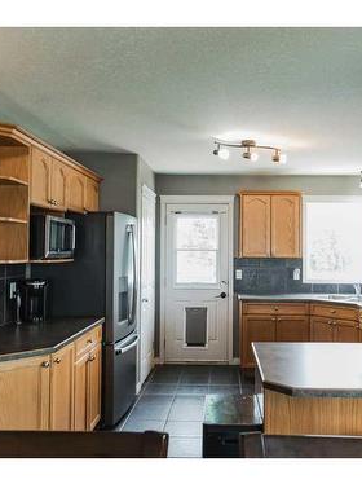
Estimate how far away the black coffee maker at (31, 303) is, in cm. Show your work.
Edges: (29, 278), (29, 322)
Actual size ~ 31.7 cm
Size in the image = 322 - 278 = 44 px
Focal length ~ 390 px
Depth = focal length * actual size / size in the image = 390 * 31.7 / 44 = 281.0 cm
